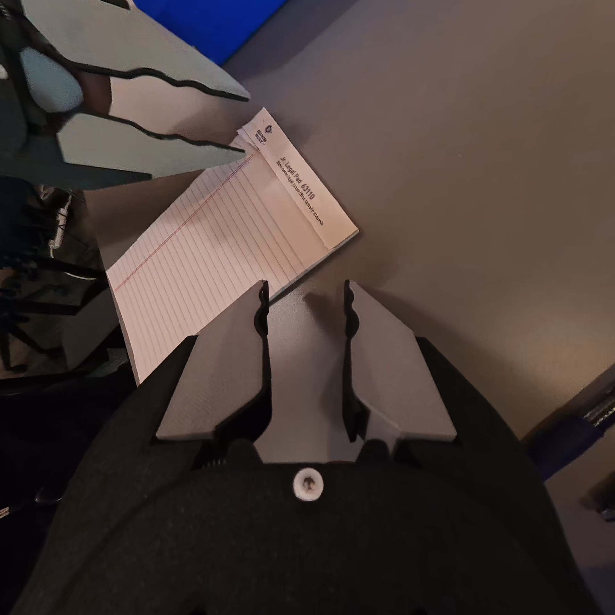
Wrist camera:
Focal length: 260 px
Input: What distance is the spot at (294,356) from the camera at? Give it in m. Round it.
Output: 0.17 meters
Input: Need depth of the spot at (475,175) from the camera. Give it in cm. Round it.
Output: 14 centimeters
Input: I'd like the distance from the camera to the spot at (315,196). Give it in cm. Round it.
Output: 17 centimeters
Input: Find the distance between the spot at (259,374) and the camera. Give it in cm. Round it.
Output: 8 centimeters
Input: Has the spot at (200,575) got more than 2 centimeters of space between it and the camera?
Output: yes
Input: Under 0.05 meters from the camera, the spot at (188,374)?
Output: no
